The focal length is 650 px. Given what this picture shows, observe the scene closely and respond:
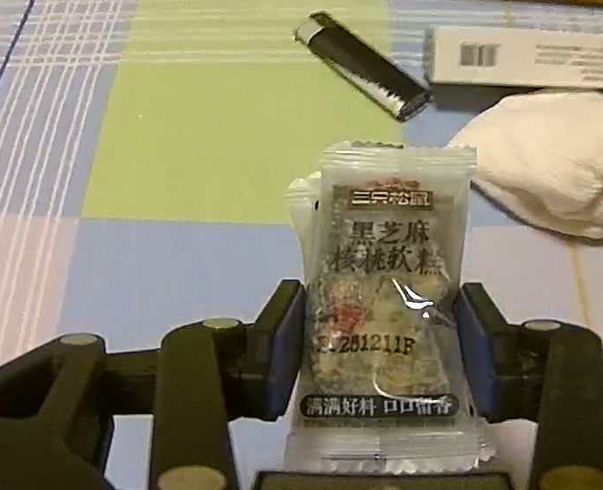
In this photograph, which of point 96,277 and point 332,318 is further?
point 96,277

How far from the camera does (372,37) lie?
1.110ft

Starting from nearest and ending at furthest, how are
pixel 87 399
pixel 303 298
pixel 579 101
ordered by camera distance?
pixel 87 399
pixel 303 298
pixel 579 101

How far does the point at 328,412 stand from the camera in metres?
0.14

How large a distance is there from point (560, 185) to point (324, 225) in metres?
0.13

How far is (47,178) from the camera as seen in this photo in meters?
0.30

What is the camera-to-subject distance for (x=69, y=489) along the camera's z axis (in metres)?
0.06

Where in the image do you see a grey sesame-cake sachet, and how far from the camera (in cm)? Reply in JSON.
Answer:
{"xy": [385, 283], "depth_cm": 14.9}

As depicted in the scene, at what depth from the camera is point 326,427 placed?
0.457 ft

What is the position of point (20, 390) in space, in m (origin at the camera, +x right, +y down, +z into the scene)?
(-0.042, 0.023, 0.090)

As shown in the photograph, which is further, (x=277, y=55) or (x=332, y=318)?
(x=277, y=55)

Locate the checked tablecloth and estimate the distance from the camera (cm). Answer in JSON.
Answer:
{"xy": [52, 108], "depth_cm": 31.9}

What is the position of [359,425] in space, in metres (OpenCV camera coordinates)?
(0.012, 0.040, 0.138)

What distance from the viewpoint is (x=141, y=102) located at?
0.32 m

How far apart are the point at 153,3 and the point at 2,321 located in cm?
20.2

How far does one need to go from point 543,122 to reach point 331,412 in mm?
177

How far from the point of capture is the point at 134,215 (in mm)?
287

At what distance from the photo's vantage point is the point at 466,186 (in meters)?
0.16
